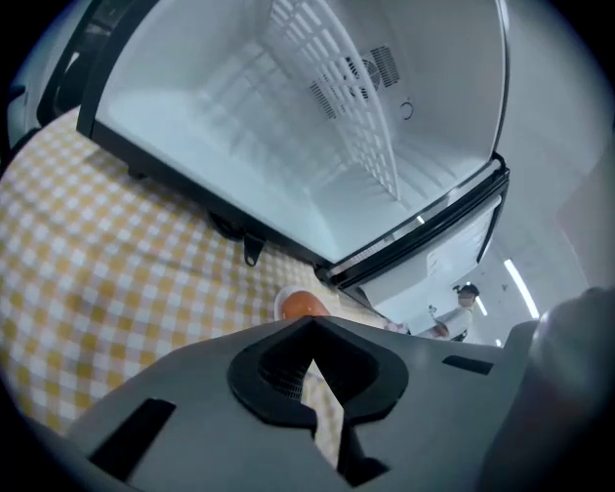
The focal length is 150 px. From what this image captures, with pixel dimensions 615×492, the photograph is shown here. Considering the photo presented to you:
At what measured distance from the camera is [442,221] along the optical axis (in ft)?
0.680

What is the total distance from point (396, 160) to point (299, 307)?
1.191ft

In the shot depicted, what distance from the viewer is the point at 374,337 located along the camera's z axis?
0.070 meters

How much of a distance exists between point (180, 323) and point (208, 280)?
0.048 meters

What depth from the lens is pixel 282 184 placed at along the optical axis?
0.262 metres

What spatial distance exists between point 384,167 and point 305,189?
210mm

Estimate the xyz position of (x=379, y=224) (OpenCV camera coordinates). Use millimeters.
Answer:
(137, -42, 264)

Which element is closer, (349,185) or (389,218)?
(389,218)

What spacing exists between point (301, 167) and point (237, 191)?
24.1cm

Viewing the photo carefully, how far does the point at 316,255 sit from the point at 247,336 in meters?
0.195

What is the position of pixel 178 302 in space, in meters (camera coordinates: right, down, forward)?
(-0.106, 0.046, 0.095)

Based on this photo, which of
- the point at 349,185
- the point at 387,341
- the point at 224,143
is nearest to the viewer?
the point at 387,341

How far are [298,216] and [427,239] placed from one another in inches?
9.19

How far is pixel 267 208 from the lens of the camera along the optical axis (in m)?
0.172

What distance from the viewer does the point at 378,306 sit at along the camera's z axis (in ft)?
0.858

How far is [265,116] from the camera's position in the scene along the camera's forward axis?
0.220 m

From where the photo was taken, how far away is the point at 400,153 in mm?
279

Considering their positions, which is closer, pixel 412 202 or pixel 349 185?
pixel 412 202

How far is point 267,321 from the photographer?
158mm

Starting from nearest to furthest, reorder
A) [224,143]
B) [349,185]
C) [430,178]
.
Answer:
[224,143]
[430,178]
[349,185]

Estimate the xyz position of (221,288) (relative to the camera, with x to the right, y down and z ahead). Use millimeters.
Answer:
(-87, 43, 134)

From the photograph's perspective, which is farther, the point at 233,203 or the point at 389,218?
the point at 389,218

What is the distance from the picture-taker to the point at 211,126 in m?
0.143
